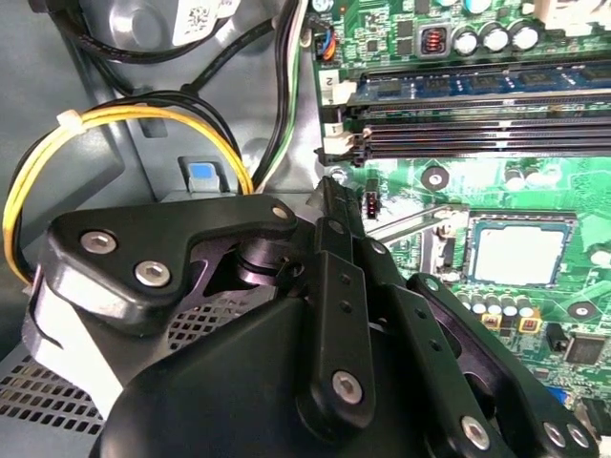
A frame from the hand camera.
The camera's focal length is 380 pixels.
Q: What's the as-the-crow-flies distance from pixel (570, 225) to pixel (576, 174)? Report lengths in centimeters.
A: roughly 2.3 centimeters
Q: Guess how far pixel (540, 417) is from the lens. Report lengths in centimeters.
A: roughly 8.1 centimeters
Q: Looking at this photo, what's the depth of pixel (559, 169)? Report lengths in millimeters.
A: roughly 152 millimeters
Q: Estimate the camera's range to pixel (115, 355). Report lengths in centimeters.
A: roughly 6.4 centimeters
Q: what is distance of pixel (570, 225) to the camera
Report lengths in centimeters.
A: roughly 16.1 centimeters
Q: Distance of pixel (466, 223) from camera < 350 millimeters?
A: yes
